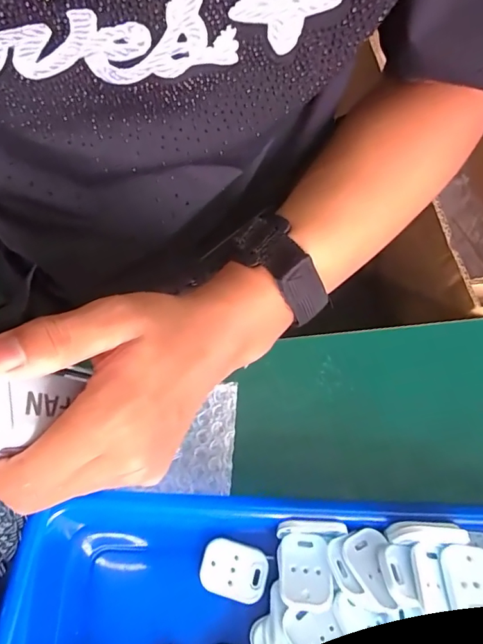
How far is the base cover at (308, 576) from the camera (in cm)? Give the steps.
Opposite edges: (305, 533), (305, 610)
Real size ≈ 4.4 cm
Size in pixels = 610 − 533 = 77 px
Focal length ≈ 450 px
Depth = focal length × real size ÷ size in pixels = 450 × 4.4 ÷ 77 = 25.7 cm
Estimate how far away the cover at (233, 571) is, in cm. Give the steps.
Opposite edges: (201, 561), (266, 583)
Real size ≈ 4.1 cm
Size in pixels = √((266 − 201)² + (583 − 561)²) = 69 px
Depth = focal length × real size ÷ size in pixels = 450 × 4.1 ÷ 69 = 26.7 cm
